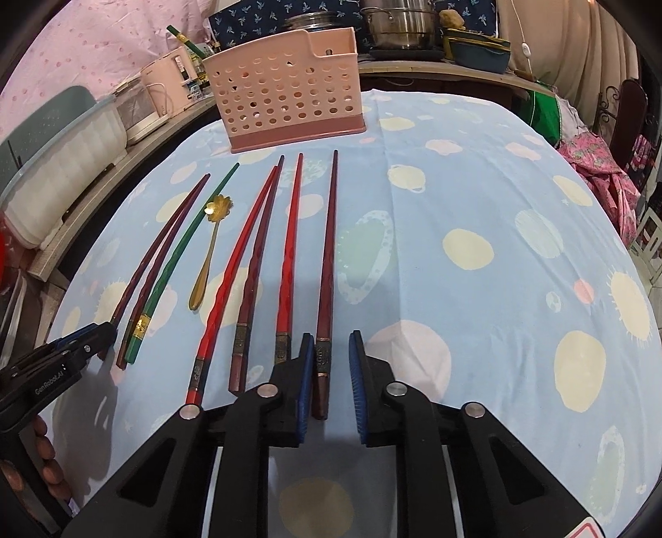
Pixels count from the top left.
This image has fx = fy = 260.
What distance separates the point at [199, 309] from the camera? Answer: 155 millimeters
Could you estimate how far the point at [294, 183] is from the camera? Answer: 221 millimeters
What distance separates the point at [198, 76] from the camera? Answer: 751 millimeters
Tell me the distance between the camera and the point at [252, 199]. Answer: 220 millimeters
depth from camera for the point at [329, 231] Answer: 175 millimeters
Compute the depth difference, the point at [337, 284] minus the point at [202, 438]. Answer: 93 millimeters
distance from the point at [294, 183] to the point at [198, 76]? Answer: 1113 millimeters
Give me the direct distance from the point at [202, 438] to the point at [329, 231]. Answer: 147 millimeters
